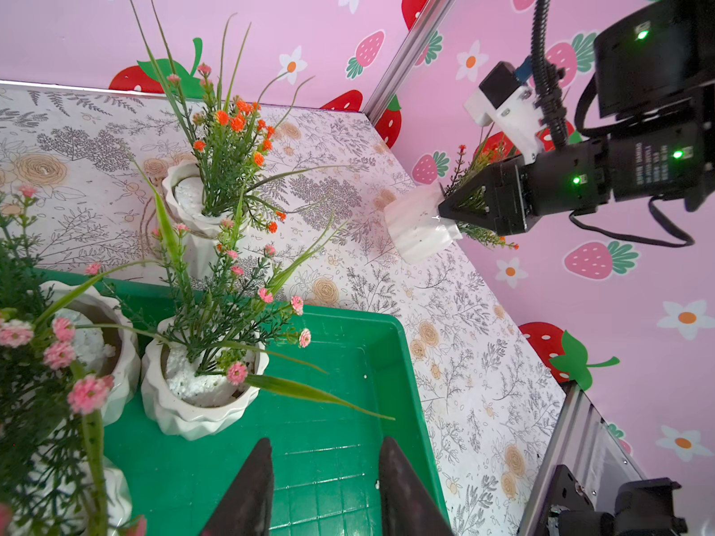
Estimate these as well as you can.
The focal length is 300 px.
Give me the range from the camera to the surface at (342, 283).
0.413m.
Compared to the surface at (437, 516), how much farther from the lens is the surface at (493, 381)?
0.430m.
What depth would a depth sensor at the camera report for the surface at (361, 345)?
0.369m.
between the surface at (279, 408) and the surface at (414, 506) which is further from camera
The surface at (279, 408).
